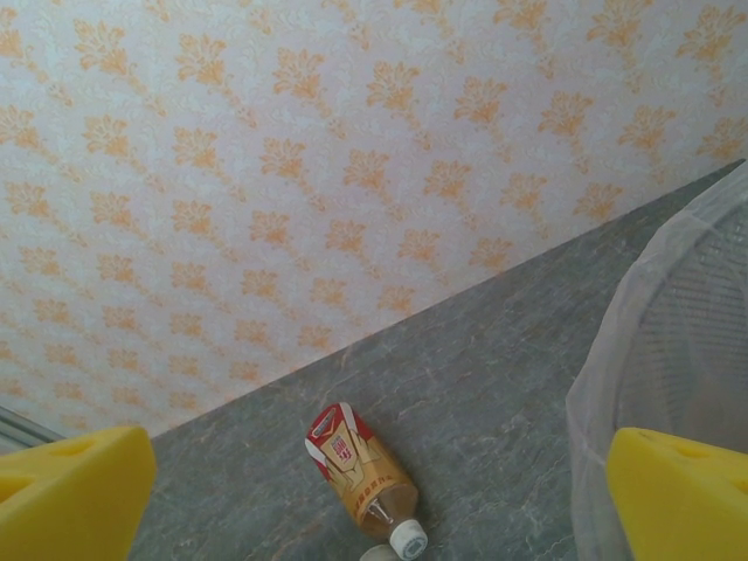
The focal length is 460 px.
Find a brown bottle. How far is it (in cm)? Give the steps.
Pixel: (375, 490)
Edges: (344, 504), (396, 463)
Span in the image = √((396 - 344)² + (504 - 463)²) = 66 px
Actual span ≈ 6.3 cm
Distance from the camera = focal length · actual span / span in the image = 460 · 6.3 / 66 = 43.9 cm
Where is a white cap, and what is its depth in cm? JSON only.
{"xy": [409, 540], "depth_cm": 39.4}
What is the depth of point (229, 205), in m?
0.55
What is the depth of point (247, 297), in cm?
63.8
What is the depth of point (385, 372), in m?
0.61
